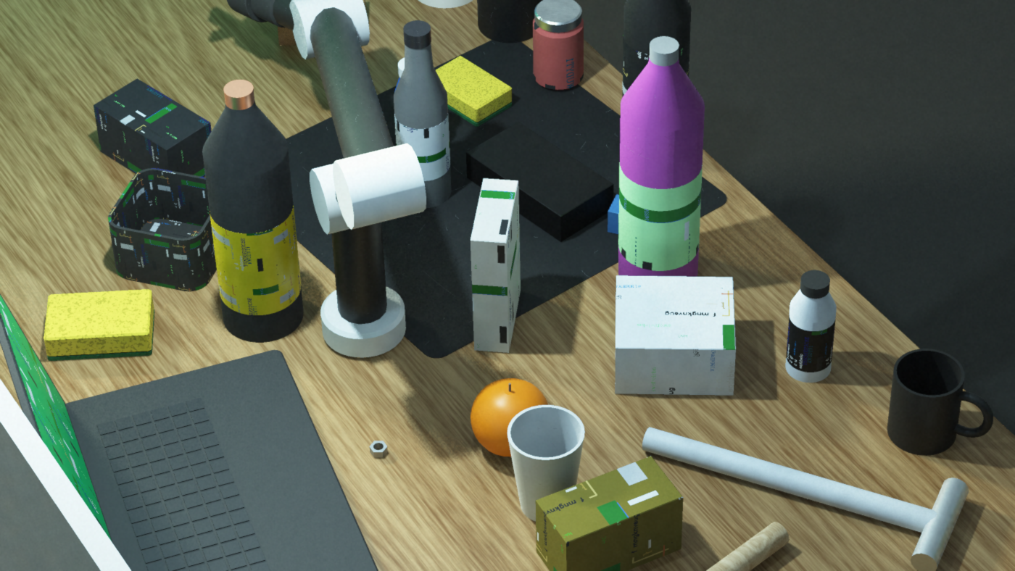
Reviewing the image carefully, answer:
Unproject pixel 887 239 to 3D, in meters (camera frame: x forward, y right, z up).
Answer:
(3.949, 0.577, 0.070)

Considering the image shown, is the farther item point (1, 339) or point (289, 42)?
point (289, 42)

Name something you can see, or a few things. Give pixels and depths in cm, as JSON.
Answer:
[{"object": "jar", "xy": [558, 44], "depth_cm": 307.1}]

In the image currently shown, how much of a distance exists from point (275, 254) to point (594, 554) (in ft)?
1.613

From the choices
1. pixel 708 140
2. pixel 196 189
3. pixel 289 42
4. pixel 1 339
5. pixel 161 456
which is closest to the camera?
pixel 1 339

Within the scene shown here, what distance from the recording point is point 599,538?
8.195 feet

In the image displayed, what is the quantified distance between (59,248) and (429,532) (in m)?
0.612

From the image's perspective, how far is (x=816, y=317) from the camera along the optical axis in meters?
2.684

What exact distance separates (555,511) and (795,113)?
70.67 inches

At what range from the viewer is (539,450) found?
102.66 inches

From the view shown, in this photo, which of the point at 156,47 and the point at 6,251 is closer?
the point at 6,251

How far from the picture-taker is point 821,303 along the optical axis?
2680 mm

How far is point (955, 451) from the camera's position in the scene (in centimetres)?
266.3

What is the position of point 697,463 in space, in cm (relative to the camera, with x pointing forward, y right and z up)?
(264.0, 19.3, -18.1)

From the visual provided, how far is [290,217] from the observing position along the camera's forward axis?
2.724 m

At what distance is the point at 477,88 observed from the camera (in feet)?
10.116

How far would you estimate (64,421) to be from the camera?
2634mm

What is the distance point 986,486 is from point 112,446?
891 millimetres
